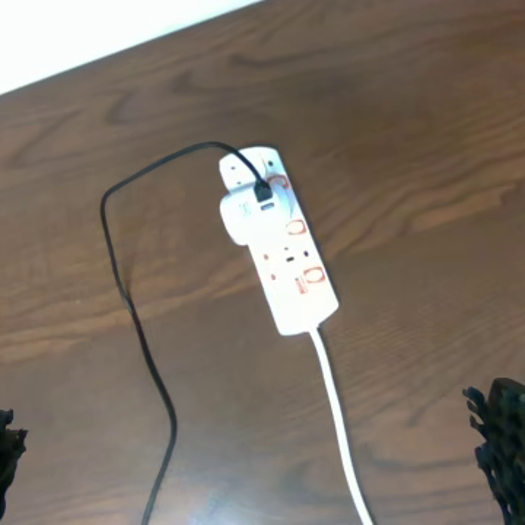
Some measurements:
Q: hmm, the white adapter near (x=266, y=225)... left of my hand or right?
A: Right.
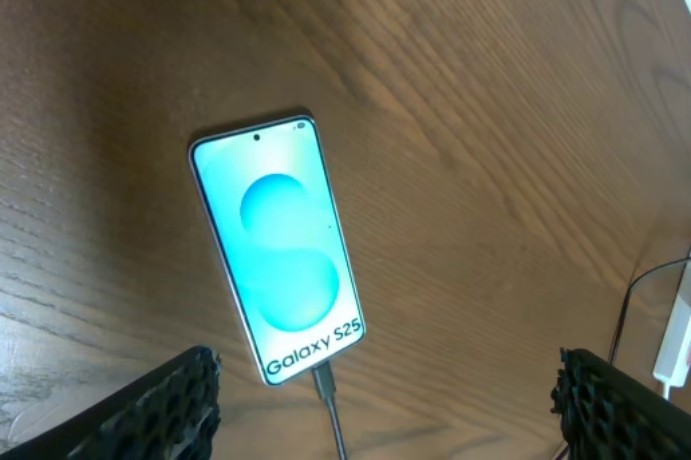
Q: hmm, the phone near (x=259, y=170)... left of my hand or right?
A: Left.
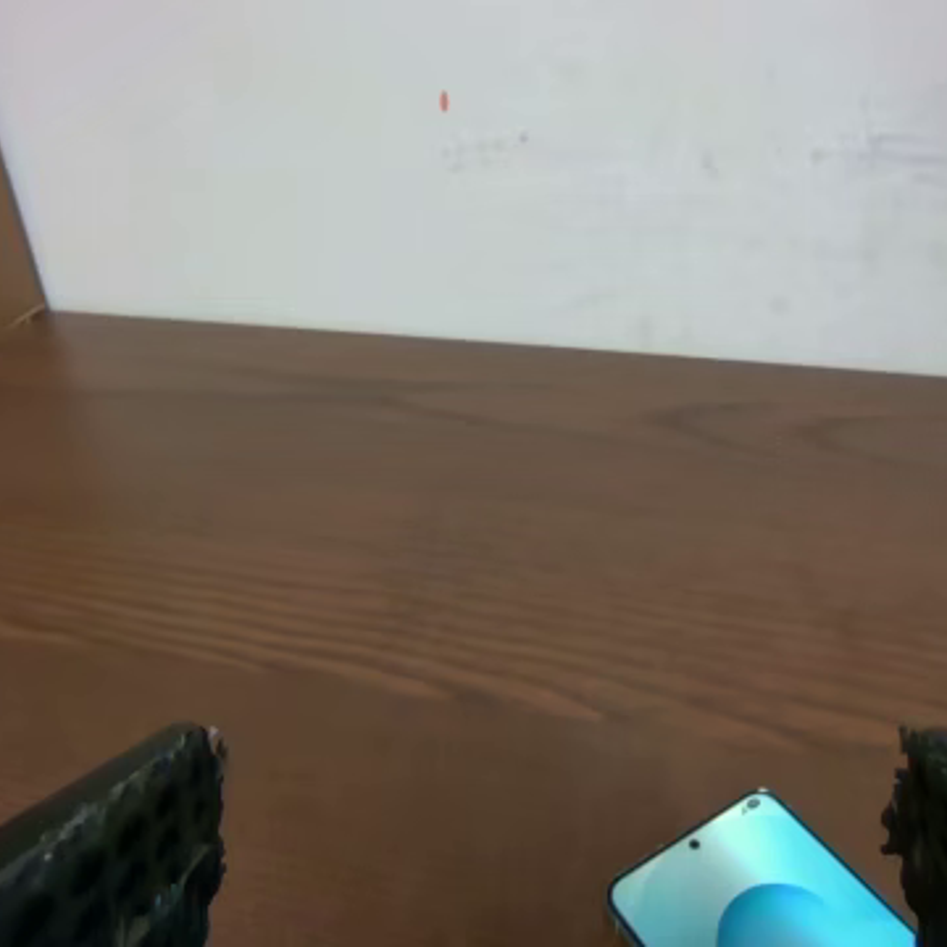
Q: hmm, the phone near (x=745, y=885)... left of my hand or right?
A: Right.
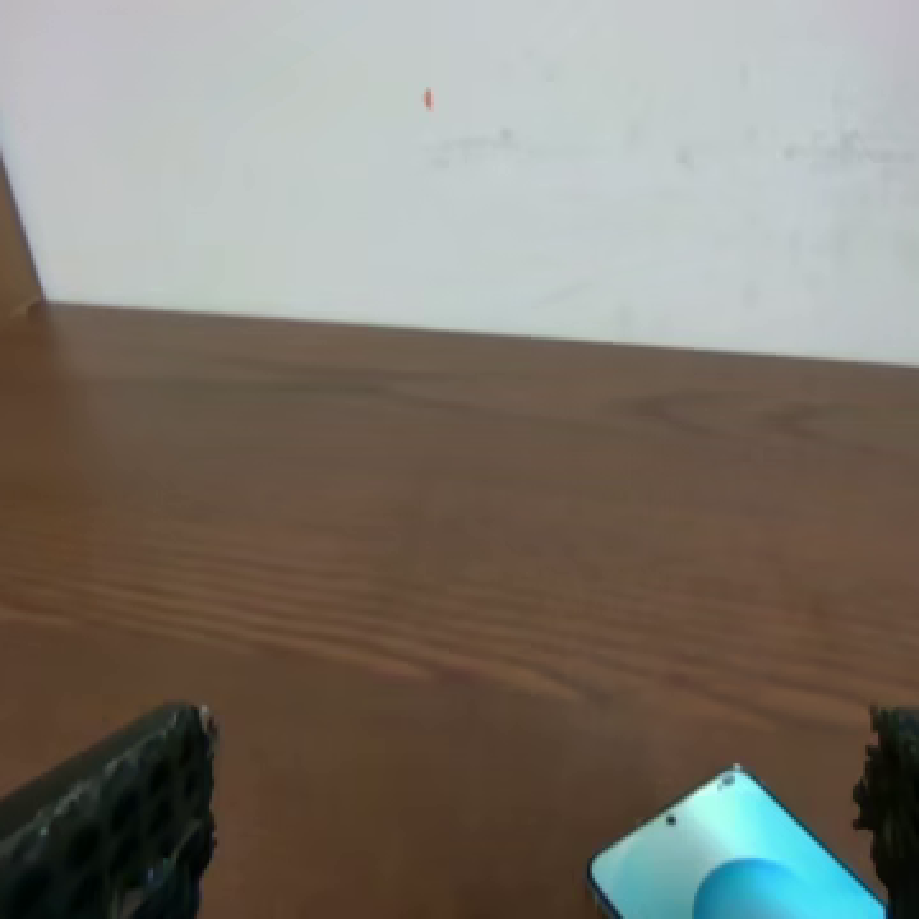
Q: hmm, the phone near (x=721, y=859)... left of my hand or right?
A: Right.
